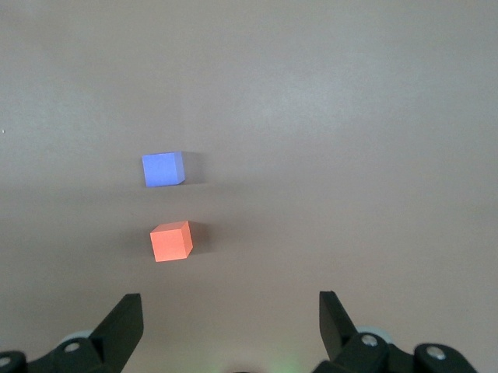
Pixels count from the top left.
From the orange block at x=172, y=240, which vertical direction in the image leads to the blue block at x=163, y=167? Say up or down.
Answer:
up
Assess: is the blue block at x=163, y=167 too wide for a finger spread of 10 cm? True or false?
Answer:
false
